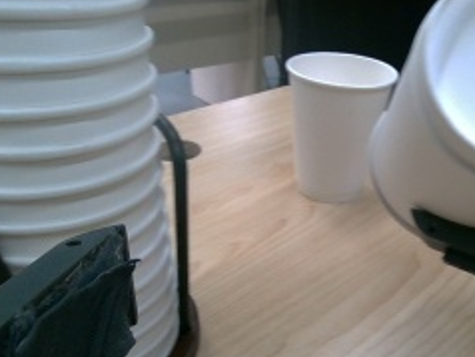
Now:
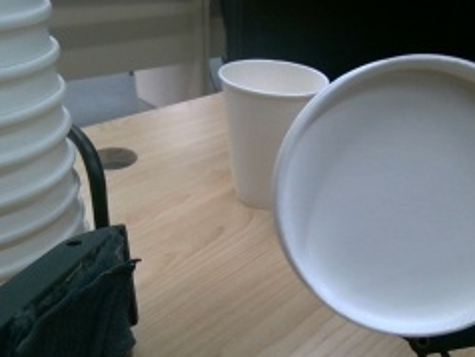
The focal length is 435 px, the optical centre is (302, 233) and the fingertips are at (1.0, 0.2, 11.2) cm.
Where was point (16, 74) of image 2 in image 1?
[118, 58]
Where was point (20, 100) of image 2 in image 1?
[118, 84]
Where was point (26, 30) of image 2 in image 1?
[127, 17]
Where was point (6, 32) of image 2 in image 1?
[111, 18]
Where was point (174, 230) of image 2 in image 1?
[238, 221]
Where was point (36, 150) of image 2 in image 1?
[129, 133]
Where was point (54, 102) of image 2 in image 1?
[146, 88]
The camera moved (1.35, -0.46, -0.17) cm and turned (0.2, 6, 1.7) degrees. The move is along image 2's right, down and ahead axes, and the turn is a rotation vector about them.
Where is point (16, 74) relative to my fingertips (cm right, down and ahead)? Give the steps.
Match in image 1: (118, 58)
Lens distortion: small
Without the rotation = (118, 58) rotated by (-0.2, -6, -1.7) degrees = (56, 57)
Disparity in x = 56 - 16 = 40 px
Pixels from centre = 56 - 302 = -246 px
Depth = (focal length × move right - pixels from centre × move ahead) / disparity = (435 × 1.35 - (-246) × (-0.17)) / 40 = (587.25 - 41.82) / 40 = 545.43 / 40 = 13.6 cm
Right of the camera = (x - centre x) × depth / focal length = (16 - 302) × 13.6 / 435 = -8.9 cm
Down from the camera = (y - centre y) × depth / focal length = (74 - 233) × 13.6 / 435 = -5.0 cm
Offset = (right, down, depth) - fingertips = (-8.9, -5.0, 13.6) - (1.0, 0.2, 11.2) = (-9.9, -5.2, 2.4) cm
Between the fingers? no
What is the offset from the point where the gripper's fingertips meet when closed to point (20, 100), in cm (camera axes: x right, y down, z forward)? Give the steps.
Match in image 1: (118, 84)
Lens distortion: small
Without the rotation = (118, 84) rotated by (-0.2, -6, -1.7) degrees = (57, 84)
Disparity in x = 57 - 20 = 37 px
Pixels from centre = 57 - 302 = -245 px
Depth = (focal length × move right - pixels from centre × move ahead) / disparity = (435 × 1.35 - (-245) × (-0.17)) / 37 = (587.25 - 41.65) / 37 = 545.6 / 37 = 14.7 cm
Right of the camera = (x - centre x) × depth / focal length = (20 - 302) × 14.7 / 435 = -9.5 cm
Down from the camera = (y - centre y) × depth / focal length = (100 - 233) × 14.7 / 435 = -4.5 cm
Offset = (right, down, depth) - fingertips = (-9.5, -4.5, 14.7) - (1.0, 0.2, 11.2) = (-10.5, -4.7, 3.5) cm
Between the fingers? no
